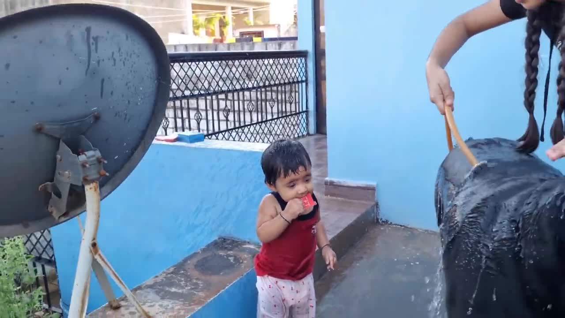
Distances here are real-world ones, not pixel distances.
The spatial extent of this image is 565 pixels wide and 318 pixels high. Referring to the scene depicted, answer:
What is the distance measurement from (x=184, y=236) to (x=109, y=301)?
1204 mm

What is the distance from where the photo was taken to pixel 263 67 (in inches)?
230

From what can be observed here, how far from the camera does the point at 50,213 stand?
4.66ft

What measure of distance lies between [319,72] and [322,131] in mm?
768

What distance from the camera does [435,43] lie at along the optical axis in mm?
1438

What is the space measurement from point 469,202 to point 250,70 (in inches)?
202

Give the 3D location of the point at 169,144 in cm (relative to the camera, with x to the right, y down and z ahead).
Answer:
(-69, -9, 289)

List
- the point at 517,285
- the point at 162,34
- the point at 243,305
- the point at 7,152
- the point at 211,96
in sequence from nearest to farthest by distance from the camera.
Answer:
the point at 517,285 < the point at 7,152 < the point at 243,305 < the point at 211,96 < the point at 162,34

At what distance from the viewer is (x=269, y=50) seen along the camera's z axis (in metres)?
6.09

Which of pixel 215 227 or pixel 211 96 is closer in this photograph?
pixel 215 227

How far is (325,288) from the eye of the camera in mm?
2598

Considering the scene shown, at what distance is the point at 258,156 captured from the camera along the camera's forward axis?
8.22ft

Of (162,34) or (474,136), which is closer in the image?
(474,136)

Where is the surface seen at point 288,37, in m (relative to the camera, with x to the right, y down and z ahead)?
(0.13, -2.42, 9.47)

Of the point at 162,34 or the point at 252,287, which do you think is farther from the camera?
the point at 162,34

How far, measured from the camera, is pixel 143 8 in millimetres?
23562

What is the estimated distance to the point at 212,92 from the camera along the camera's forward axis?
4.99 m

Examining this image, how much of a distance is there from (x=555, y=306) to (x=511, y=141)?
1.76 feet

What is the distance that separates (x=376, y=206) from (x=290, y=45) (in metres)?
3.73

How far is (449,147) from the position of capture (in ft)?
4.36

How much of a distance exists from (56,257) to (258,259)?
9.39ft

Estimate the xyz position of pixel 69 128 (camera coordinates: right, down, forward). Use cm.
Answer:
(-58, -8, 130)

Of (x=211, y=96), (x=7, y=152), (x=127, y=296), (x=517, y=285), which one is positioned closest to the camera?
(x=517, y=285)
